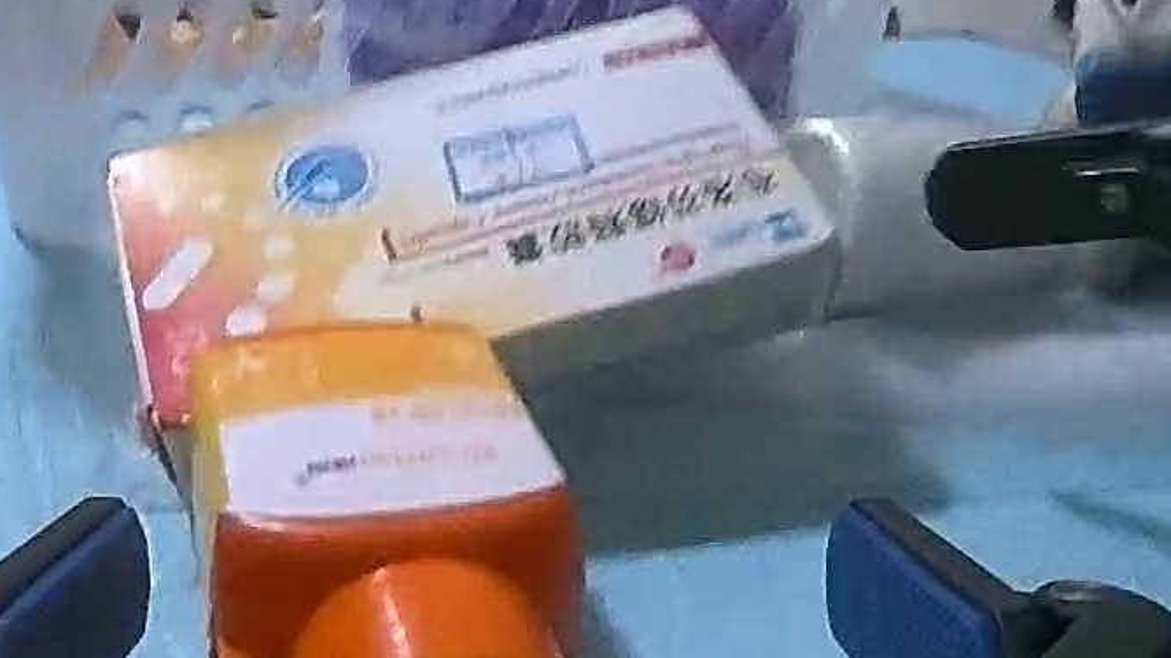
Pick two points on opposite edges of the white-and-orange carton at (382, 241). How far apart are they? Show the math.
Real size ≈ 11.7 cm
Edges: (126, 298), (791, 151)
Size in pixels = √((791 − 126)² + (298 − 151)²) = 681 px
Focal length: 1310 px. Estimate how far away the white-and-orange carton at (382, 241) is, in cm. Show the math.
Depth = focal length × real size ÷ size in pixels = 1310 × 11.7 ÷ 681 = 22.5 cm
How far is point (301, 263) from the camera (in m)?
0.214
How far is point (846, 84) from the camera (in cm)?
35.3
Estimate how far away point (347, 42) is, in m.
0.309
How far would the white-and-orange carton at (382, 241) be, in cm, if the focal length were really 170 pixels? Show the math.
Depth = focal length × real size ÷ size in pixels = 170 × 11.7 ÷ 681 = 2.9 cm
